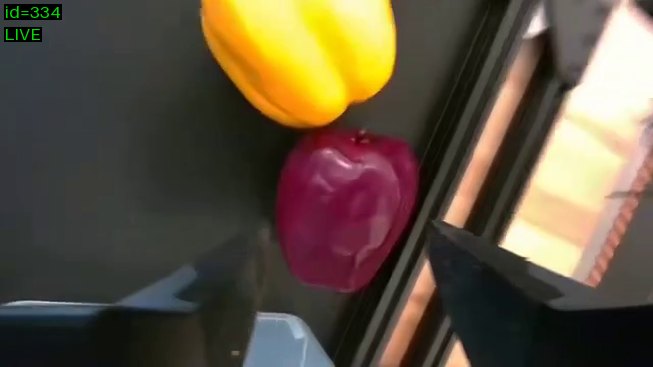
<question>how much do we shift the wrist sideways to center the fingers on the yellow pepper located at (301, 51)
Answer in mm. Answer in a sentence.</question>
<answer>To be in line with the yellow pepper located at (301, 51), the fingertips should slide 20 mm left.</answer>
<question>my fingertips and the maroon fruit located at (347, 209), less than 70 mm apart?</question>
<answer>Yes</answer>
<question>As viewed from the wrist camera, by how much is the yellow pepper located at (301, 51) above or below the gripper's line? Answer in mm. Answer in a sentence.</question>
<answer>In the end effector's frame, the yellow pepper located at (301, 51)'s up/down displacement from the approach line is 59 mm up.</answer>
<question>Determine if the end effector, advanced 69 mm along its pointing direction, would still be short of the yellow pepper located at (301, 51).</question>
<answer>No</answer>
